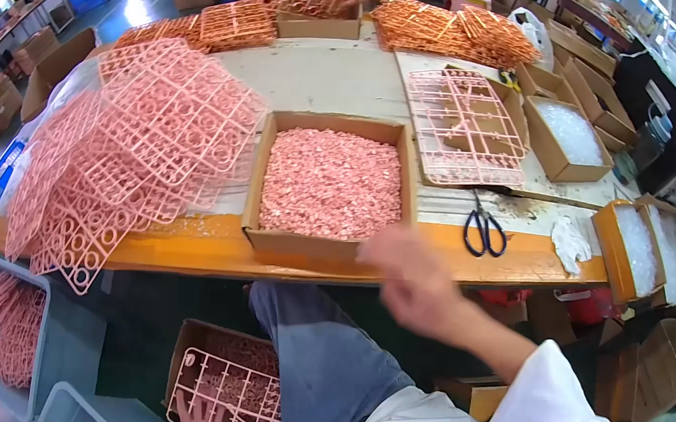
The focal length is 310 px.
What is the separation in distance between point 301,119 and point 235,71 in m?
0.253

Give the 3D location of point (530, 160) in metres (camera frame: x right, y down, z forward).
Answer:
(0.379, -0.110, 0.516)

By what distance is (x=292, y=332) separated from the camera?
516 mm

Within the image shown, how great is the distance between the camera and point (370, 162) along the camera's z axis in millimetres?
455

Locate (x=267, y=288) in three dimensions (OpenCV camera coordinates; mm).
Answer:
(-137, 150, 576)

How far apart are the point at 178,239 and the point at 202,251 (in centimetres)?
4.6

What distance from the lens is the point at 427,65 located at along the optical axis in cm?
63.7

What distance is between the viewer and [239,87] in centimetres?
46.7

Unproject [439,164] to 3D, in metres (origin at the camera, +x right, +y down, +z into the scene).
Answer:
(0.149, -0.070, 0.431)

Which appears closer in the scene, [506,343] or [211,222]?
[506,343]

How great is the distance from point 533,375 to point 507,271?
20.5cm

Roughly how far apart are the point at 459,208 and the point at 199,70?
1.533 feet

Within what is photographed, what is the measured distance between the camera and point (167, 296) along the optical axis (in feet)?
4.497

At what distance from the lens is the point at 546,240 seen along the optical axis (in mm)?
460

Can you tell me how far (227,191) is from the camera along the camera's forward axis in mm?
479

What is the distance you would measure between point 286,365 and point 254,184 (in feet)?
1.072

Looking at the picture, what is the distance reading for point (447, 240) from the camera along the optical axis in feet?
1.470

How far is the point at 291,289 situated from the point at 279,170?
0.820 ft

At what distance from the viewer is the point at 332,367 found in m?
0.476
